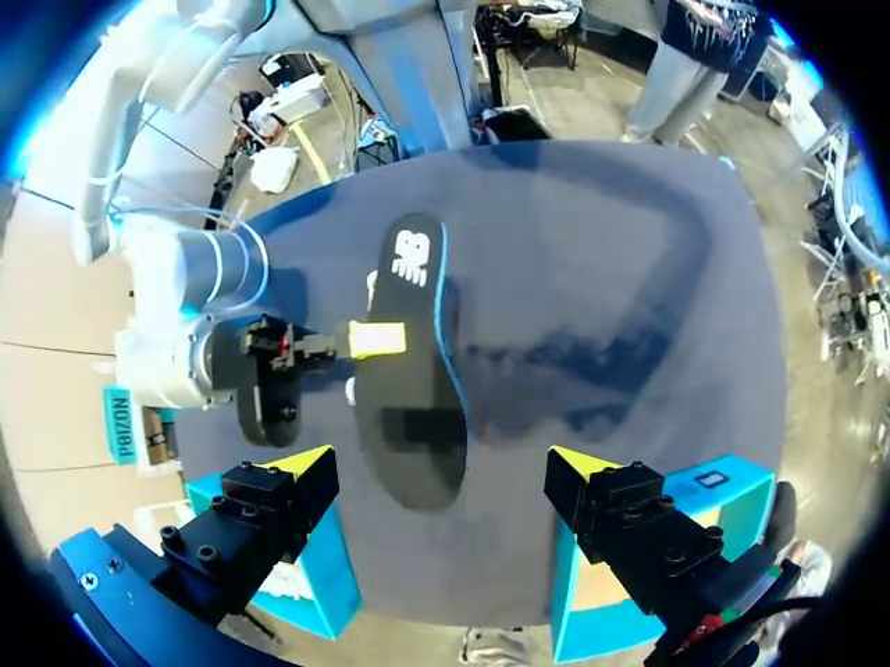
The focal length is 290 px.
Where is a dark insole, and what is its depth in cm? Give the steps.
Position in the image: (409, 410)
Edges: (356, 368), (450, 359)
Size in pixels = √((450 − 356)² + (368 − 359)²) = 94 px
True size ≈ 7.4 cm
Depth = focal length × true size ÷ size in pixels = 290 × 7.4 ÷ 94 = 22.8 cm
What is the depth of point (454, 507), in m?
0.428
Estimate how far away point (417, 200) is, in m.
0.491
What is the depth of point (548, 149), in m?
0.448
